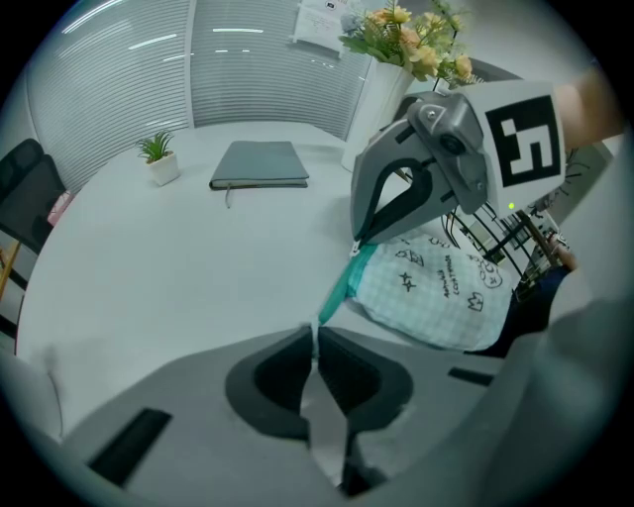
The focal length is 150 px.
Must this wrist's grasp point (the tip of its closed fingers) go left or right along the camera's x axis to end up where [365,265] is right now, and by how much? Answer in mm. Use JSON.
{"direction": "right", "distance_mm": 35}

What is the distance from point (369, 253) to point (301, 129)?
2.236 feet

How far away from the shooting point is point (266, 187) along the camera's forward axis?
21.1 cm

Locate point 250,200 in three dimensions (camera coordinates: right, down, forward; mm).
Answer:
(-89, -71, 186)

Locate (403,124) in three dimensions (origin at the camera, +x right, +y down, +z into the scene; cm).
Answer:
(6.2, -9.1, 7.7)

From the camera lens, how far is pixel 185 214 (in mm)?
152

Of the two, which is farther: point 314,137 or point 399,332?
point 314,137

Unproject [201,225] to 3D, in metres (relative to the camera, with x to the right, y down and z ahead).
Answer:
(-0.132, -0.032, 0.147)

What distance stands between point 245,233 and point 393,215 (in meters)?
0.152

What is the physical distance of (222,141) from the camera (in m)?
0.328

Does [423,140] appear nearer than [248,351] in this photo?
Yes

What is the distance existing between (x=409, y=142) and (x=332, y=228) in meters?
0.121

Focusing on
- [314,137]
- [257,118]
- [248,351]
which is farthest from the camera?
[257,118]

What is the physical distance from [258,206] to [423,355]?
25.8cm

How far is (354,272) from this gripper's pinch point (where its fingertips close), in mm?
47

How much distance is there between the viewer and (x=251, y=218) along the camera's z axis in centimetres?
16.7

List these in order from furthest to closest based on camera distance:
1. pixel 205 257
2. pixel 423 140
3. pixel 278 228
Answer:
pixel 278 228
pixel 205 257
pixel 423 140

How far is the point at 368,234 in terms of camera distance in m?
0.145

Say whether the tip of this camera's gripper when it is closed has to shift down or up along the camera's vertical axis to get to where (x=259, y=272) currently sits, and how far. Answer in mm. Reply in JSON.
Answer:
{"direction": "up", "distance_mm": 36}

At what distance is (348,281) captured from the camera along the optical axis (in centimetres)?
12.1

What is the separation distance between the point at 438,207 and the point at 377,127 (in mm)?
241

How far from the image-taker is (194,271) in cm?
11.5

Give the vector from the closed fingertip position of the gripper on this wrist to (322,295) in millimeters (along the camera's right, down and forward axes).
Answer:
(-2, -16, 18)

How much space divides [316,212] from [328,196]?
49 mm

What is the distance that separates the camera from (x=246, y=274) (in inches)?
4.93

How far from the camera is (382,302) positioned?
0.115m

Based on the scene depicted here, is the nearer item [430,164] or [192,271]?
[430,164]
